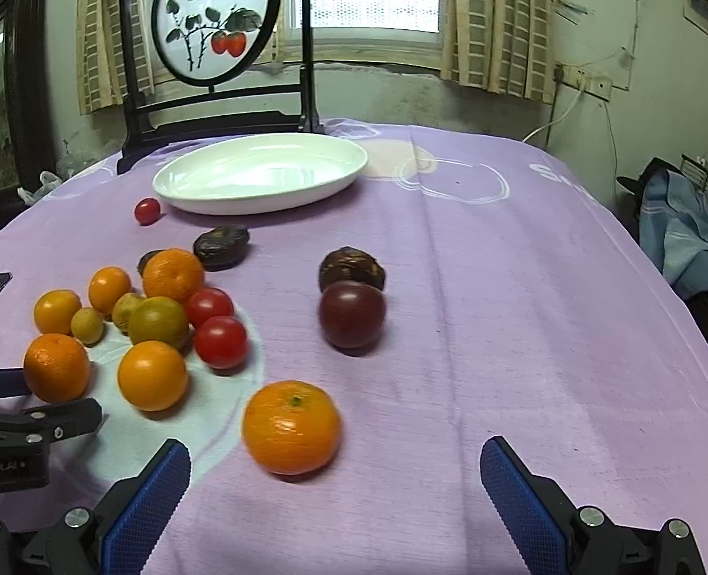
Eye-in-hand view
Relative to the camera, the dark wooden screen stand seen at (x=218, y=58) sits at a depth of 48.0 cm.
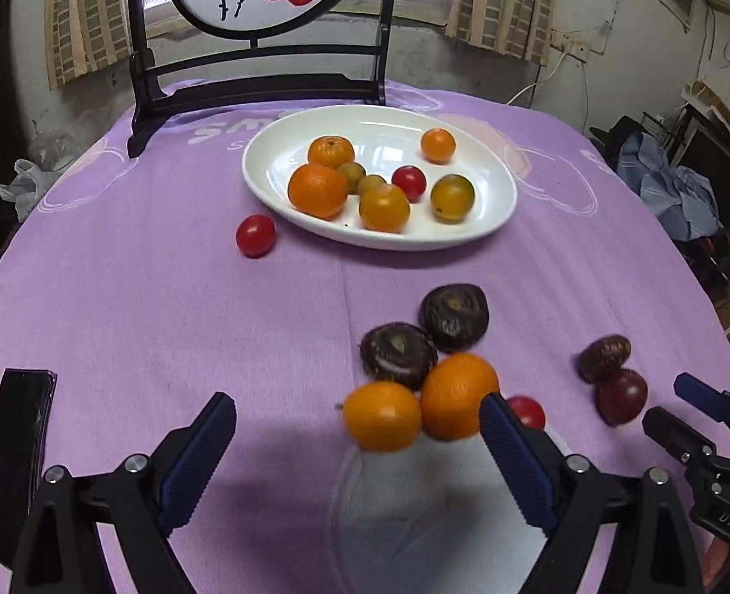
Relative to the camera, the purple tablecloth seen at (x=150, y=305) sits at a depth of 19.1 cm.
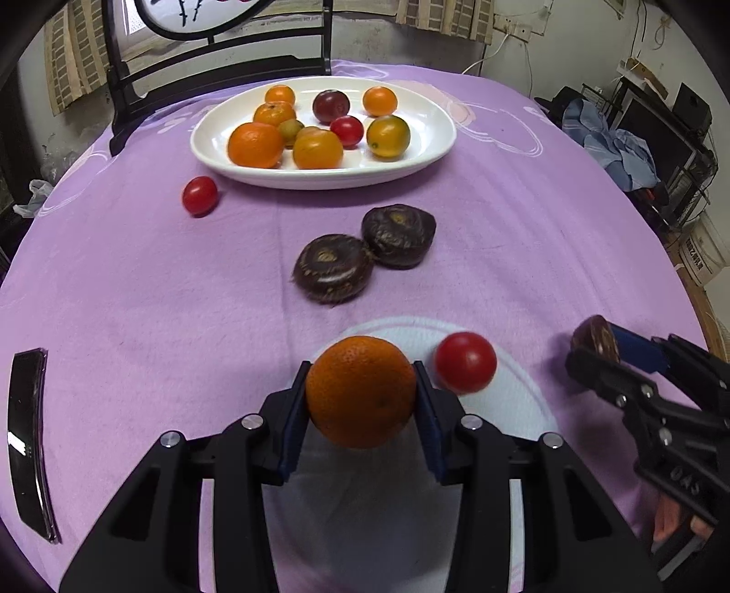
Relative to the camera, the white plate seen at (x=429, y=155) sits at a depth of 18.0 cm.
